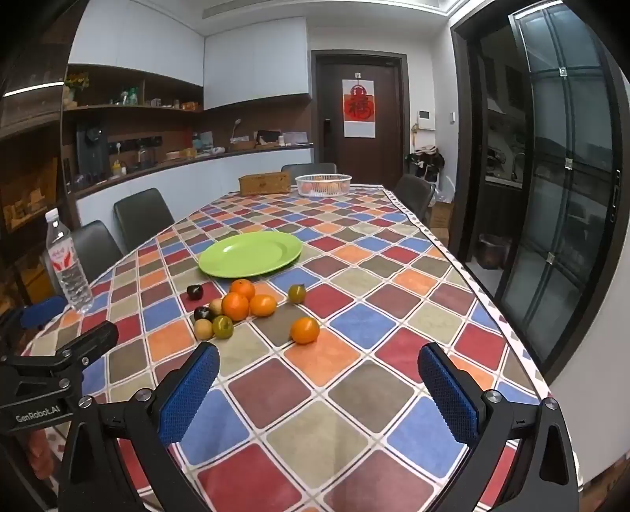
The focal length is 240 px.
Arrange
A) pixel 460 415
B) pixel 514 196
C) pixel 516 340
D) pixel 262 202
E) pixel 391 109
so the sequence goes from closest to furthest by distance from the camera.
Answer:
1. pixel 460 415
2. pixel 516 340
3. pixel 262 202
4. pixel 514 196
5. pixel 391 109

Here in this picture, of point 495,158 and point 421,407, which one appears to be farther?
point 495,158

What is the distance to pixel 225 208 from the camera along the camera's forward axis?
3.102 ft

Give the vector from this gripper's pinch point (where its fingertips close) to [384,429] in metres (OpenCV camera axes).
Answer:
(0.059, 0.106, 0.051)

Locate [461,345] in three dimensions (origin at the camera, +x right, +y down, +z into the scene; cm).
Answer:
(18.1, 9.4, 26.0)

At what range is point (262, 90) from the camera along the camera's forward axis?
1.66 meters

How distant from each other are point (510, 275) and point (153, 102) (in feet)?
9.57

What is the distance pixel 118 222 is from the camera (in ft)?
2.91

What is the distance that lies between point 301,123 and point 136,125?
1.52m

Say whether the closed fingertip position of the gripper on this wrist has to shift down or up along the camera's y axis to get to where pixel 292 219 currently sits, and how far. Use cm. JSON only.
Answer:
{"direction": "up", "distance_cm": 19.7}

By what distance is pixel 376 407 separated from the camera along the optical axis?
20.2 centimetres

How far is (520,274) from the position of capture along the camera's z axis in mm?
1103

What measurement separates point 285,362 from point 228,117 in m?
2.57

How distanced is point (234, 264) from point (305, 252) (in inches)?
5.94

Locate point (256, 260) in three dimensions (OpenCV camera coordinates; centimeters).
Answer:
(-12.3, -2.2, 47.5)

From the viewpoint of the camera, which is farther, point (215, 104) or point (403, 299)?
point (215, 104)

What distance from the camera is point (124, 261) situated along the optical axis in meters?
0.53

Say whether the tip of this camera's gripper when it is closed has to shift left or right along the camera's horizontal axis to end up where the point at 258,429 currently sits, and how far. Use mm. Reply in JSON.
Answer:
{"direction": "left", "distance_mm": 56}

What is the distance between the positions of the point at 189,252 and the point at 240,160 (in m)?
1.79

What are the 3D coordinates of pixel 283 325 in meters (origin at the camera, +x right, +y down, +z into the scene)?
(-0.046, 0.071, 0.313)

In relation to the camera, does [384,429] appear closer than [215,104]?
Yes

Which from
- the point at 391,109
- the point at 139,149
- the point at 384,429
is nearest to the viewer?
the point at 384,429

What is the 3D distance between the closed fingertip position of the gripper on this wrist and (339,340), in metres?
0.17

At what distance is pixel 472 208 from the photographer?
1720 millimetres

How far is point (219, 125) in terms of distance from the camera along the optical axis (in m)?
2.04

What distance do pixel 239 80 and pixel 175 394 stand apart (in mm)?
2429

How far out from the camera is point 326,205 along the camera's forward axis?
87.0 cm
